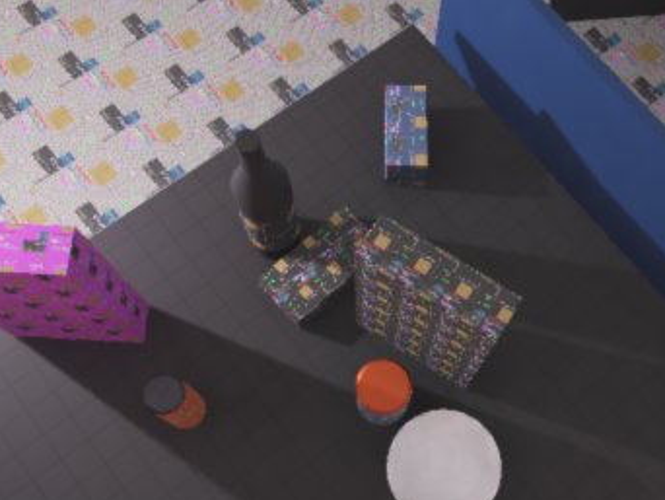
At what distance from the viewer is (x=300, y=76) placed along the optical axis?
2.128 metres

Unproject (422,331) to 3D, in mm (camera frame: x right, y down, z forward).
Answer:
(114, 103, 976)

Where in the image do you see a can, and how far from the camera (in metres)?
[174,401], 0.987 metres

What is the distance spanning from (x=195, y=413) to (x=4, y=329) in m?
0.297

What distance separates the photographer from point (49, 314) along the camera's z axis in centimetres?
103.2

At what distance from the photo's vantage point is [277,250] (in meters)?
1.151

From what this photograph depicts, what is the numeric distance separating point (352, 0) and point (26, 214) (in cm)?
102.3

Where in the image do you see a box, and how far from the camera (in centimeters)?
[315, 269], 114.6 centimeters

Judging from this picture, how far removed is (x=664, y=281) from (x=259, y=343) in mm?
675

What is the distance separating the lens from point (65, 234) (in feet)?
2.909

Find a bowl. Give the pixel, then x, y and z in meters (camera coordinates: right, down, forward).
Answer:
[444, 467], at (0.156, 0.306, 1.067)

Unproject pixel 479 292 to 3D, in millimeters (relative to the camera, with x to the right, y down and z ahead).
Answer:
(162, 47, 850)

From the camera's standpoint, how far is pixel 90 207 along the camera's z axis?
2.017m

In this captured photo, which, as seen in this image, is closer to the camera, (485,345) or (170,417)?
(485,345)

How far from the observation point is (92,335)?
113.0cm

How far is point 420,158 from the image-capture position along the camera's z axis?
3.819 ft

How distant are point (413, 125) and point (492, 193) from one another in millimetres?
166

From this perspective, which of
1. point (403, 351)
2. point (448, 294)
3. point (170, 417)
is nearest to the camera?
point (448, 294)

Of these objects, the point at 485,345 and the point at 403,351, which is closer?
the point at 485,345

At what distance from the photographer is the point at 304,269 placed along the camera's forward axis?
45.14 inches
